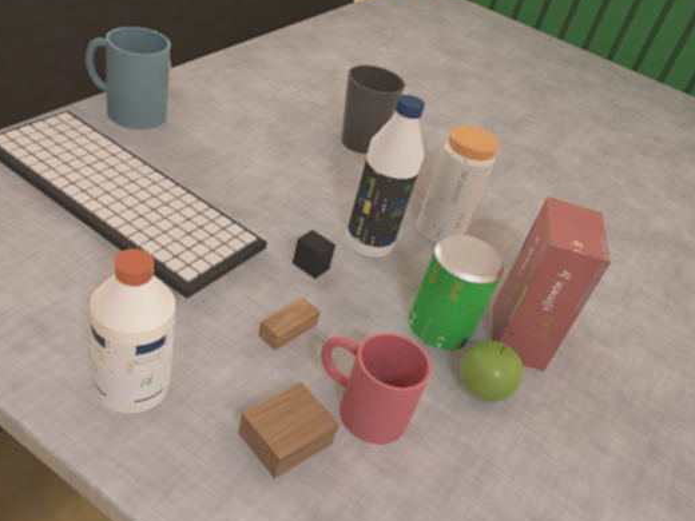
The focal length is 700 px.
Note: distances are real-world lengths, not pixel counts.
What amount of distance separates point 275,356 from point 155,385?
13.7cm

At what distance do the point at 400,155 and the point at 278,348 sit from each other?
25.1cm

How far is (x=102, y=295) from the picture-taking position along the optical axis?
0.555 metres

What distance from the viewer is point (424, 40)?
4.712 ft

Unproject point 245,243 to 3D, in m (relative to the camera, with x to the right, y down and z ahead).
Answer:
(-0.119, -0.019, 0.805)

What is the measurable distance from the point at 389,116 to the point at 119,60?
1.234 ft

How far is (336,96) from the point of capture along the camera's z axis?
116.5cm

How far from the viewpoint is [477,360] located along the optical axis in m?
0.693

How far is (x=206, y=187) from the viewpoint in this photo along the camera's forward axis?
2.940 ft

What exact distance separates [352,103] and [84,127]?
36.5 centimetres

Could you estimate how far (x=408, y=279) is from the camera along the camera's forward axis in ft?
2.765

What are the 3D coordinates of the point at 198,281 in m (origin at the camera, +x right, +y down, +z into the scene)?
(-0.160, 0.022, 0.742)

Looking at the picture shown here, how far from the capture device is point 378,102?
979 millimetres

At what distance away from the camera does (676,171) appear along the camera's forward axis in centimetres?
122.5

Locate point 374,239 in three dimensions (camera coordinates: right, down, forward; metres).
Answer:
(0.033, -0.025, 0.845)

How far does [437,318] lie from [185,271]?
0.274 metres

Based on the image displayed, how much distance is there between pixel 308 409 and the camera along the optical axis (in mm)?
623
